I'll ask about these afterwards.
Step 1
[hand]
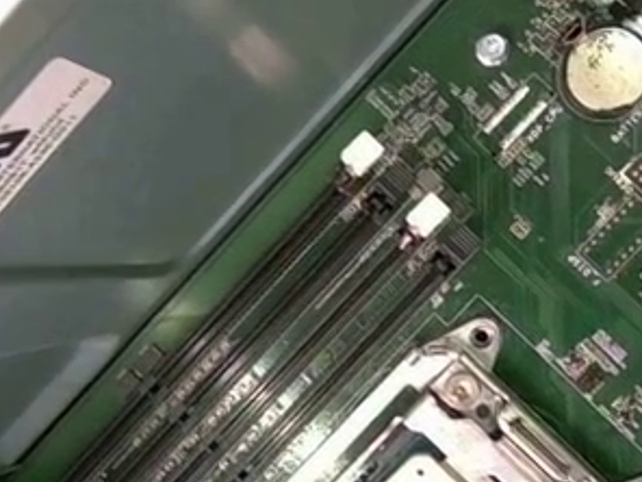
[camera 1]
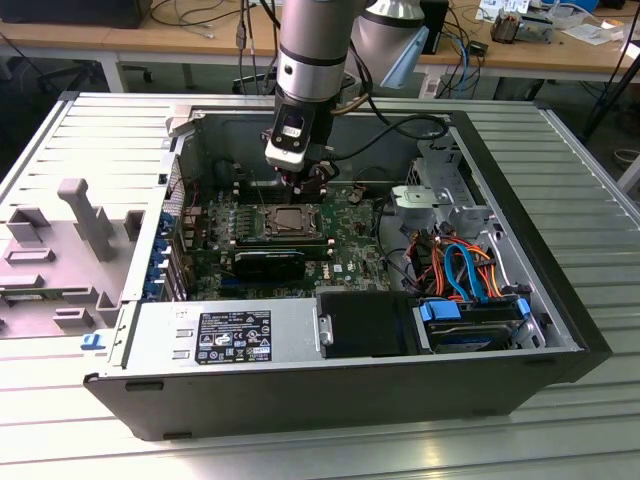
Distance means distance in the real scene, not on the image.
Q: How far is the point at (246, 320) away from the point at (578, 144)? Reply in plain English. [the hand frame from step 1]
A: Straight-line distance, the point at (246, 320) to the point at (578, 144): 9.2 cm.
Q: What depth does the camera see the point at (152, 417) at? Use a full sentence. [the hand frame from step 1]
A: From the lens, the point at (152, 417) is about 22.0 cm away.
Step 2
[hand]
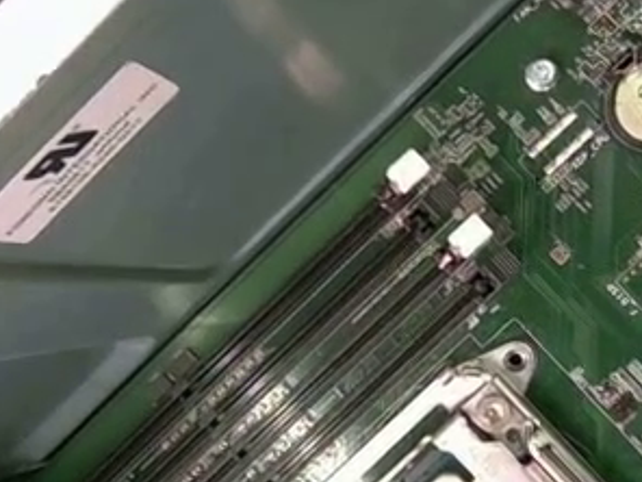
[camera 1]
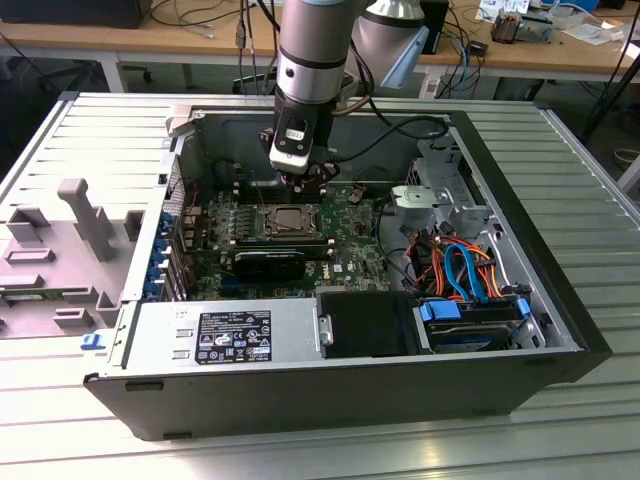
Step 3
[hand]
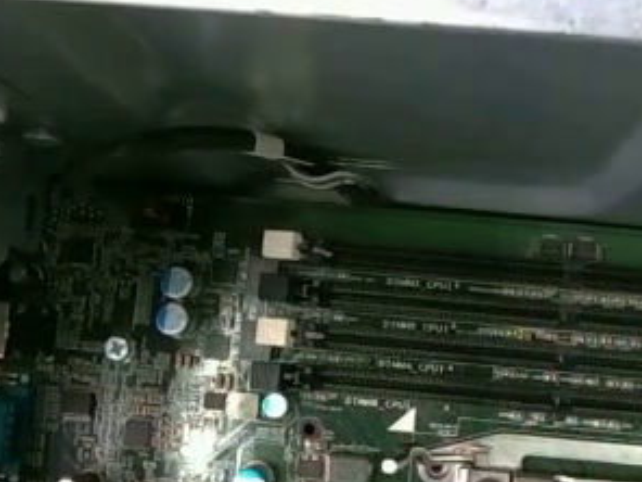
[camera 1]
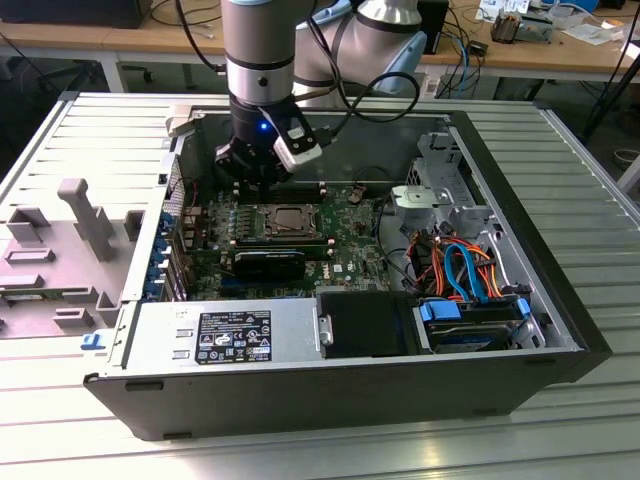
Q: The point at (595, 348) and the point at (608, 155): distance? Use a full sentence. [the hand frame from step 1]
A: A string stretched from the point at (595, 348) to the point at (608, 155) would measure 4.7 cm.
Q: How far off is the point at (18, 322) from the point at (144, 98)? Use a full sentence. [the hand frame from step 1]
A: The point at (18, 322) lies at a distance from the point at (144, 98) of about 5.4 cm.
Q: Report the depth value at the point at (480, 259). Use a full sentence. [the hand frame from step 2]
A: Judging by eye, the point at (480, 259) is 20.5 cm from the camera.
